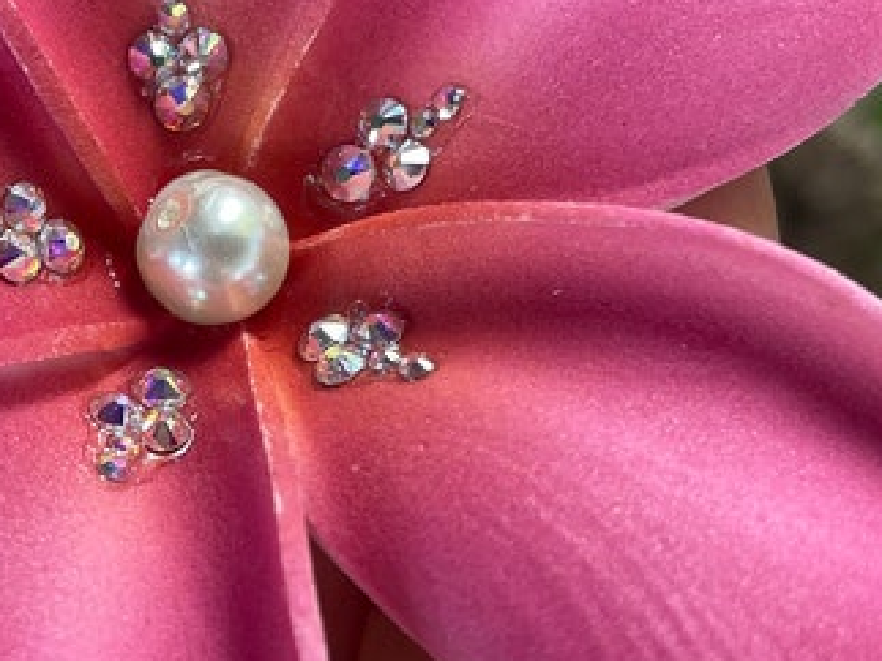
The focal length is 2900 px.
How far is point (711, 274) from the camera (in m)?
0.187
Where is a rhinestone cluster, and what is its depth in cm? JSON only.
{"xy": [386, 151], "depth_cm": 19.7}
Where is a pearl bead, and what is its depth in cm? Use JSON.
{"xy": [214, 249], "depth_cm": 18.7}
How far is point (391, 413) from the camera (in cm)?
19.2
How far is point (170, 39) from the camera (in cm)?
19.7
